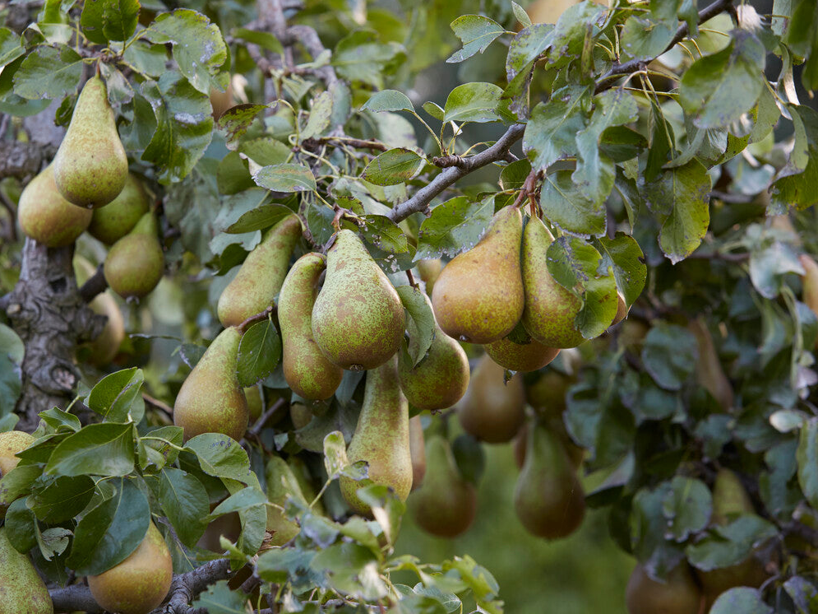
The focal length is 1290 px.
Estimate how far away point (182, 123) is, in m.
1.048
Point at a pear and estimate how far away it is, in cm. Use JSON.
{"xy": [381, 436], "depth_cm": 95.1}
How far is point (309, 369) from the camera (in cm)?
91.1
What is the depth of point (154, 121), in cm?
107.4
